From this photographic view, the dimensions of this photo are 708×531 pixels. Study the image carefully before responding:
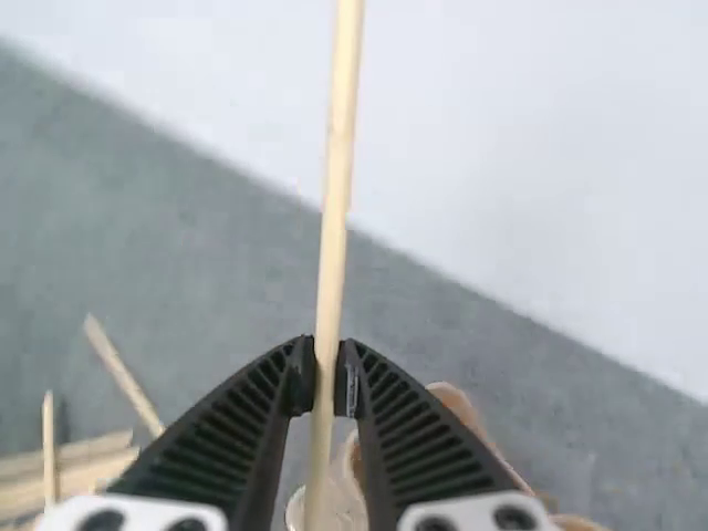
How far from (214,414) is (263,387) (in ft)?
0.05

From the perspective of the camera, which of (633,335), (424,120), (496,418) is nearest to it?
(424,120)

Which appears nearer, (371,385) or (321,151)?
(371,385)

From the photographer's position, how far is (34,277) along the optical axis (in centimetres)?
37.5

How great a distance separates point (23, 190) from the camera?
0.41 m

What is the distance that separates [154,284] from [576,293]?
37.0cm

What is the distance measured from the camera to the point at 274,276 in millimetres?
439

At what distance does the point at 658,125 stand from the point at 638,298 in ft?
0.57

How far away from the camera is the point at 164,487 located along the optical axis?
0.08 m

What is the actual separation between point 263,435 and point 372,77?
32.6 cm

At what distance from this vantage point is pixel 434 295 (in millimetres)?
480

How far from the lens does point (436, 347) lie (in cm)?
45.1

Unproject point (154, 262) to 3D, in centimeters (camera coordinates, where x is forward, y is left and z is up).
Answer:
(41.0, 17.3, 0.3)

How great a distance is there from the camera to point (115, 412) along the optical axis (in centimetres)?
34.5

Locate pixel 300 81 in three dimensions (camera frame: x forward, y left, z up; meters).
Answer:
(0.395, 0.051, 0.146)

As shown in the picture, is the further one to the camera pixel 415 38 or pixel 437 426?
pixel 415 38

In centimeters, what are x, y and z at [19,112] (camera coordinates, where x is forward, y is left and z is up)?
(44.3, 30.8, 13.7)

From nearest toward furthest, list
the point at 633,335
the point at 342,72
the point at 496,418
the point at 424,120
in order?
the point at 342,72 → the point at 424,120 → the point at 496,418 → the point at 633,335

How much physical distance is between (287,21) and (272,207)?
0.17 meters

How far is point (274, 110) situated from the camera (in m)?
0.42

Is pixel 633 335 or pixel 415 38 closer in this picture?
pixel 415 38

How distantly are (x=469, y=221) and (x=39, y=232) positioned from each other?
353mm

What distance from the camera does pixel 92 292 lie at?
0.38 m
